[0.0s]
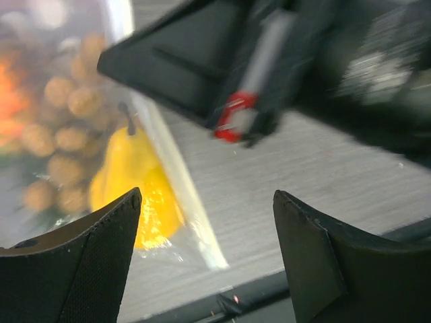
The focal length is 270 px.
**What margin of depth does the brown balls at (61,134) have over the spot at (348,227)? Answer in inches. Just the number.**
8.2

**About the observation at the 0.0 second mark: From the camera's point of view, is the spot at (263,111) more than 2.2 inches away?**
yes

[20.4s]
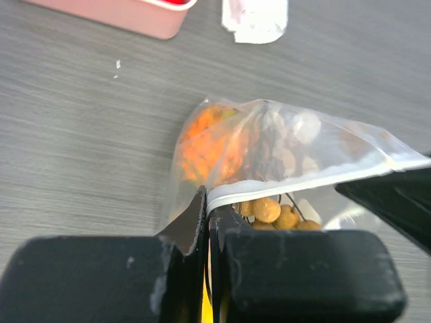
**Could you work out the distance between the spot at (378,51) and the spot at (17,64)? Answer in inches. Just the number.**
23.3

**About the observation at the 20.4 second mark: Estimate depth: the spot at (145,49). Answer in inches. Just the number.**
14.2

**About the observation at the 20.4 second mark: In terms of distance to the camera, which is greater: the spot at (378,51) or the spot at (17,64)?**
spot at (378,51)

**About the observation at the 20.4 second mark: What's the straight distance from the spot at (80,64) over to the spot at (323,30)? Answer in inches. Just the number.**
15.9

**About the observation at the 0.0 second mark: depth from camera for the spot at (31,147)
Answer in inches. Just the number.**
11.6

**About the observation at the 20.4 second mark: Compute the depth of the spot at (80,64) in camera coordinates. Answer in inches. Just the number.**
13.0

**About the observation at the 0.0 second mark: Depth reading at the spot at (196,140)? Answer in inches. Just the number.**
13.5

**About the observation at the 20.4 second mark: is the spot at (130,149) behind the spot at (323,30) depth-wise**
no

